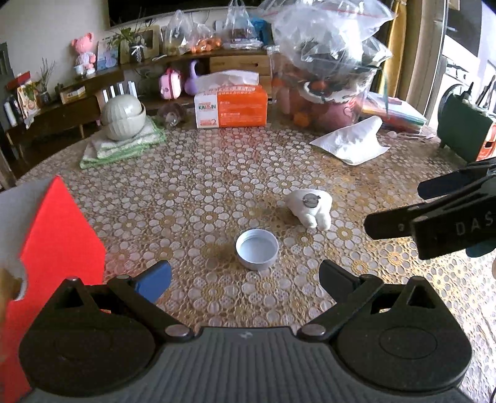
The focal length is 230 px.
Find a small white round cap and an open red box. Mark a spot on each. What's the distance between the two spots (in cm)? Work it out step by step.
Small white round cap: at (257, 248), depth ≈ 22.3 cm
Open red box: at (59, 236), depth ≈ 13.6 cm
Gap across the image ≈ 15.7 cm
Depth gap = 22.3 − 13.6 = 8.7 cm
Total distance = √(gap across the image² + depth gap²) = √(15.7² + 8.7²) = 17.9 cm
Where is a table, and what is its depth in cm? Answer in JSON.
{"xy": [217, 174], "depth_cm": 31.6}
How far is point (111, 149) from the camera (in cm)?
35.6
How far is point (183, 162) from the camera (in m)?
0.336
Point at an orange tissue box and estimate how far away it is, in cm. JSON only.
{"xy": [231, 107], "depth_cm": 38.1}
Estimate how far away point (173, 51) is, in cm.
122.4
